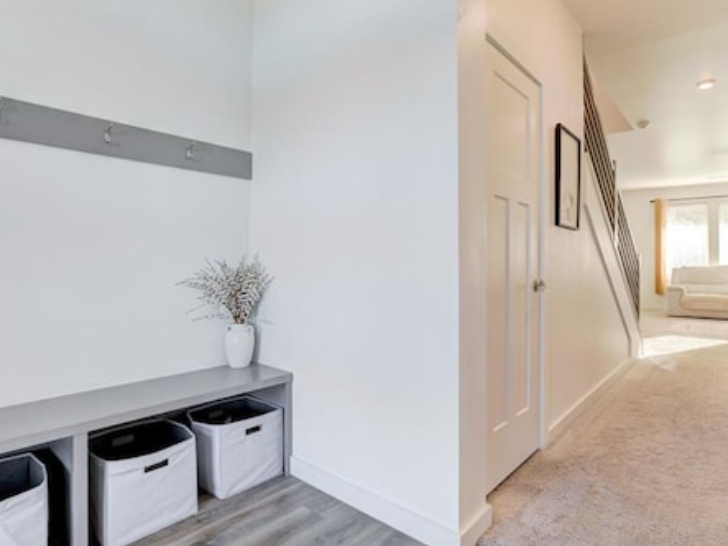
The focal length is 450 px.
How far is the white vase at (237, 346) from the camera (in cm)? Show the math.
Edge pixels: (239, 323), (239, 369)
True size ≈ 22.6 cm
Size in pixels = 369 − 323 = 46 px
Depth = focal length × true size ÷ size in pixels = 450 × 22.6 ÷ 46 = 221.1 cm
